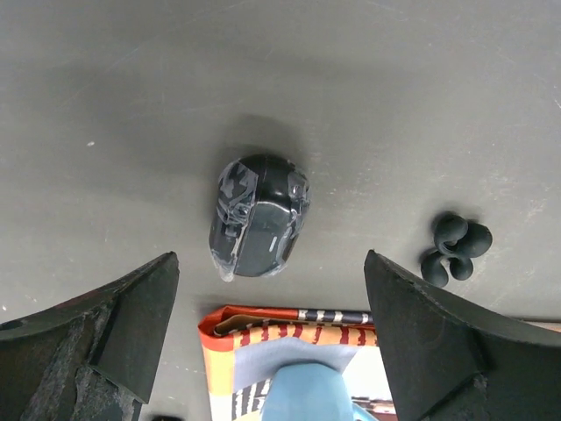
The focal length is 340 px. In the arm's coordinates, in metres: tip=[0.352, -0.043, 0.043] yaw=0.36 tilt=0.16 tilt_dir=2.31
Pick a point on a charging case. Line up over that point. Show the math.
Charging case: at (259, 215)
Where the gripper would land: (272, 253)
Error right in the picture ≈ -0.005 m
Error up in the picture ≈ 0.023 m
Picture right, in the arm's axes = (cos(yaw), sin(yaw)) = (cos(0.36), sin(0.36)) = (0.936, 0.352)
Picture up, in the arm's axes = (-sin(yaw), cos(yaw)) = (-0.352, 0.936)
Move = error right × picture right + error up × picture up = -0.005 × (0.936, 0.352) + 0.023 × (-0.352, 0.936) = (-0.013, 0.020) m
Target = tip + move = (0.352, -0.043) + (-0.013, 0.020) = (0.339, -0.023) m
Distance to move = √((-0.013)² + 0.020²) = 0.024 m
Lined up already (within 0.02 m)? 0.024 ≥ 0.02, so no
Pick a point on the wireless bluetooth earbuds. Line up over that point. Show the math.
Wireless bluetooth earbuds: at (456, 248)
Where the gripper would land: (272, 253)
Error right in the picture ≈ 0.091 m
Error up in the picture ≈ -0.012 m
Picture right, in the arm's axes = (cos(yaw), sin(yaw)) = (cos(0.36), sin(0.36)) = (0.936, 0.352)
Picture up, in the arm's axes = (-sin(yaw), cos(yaw)) = (-0.352, 0.936)
Move = error right × picture right + error up × picture up = 0.091 × (0.936, 0.352) + (-0.012) × (-0.352, 0.936) = (0.089, 0.021) m
Target = tip + move = (0.352, -0.043) + (0.089, 0.021) = (0.441, -0.022) m
Distance to move = √(0.089² + 0.021²) = 0.091 m
Lined up already (within 0.02 m)? 0.091 ≥ 0.02, so no
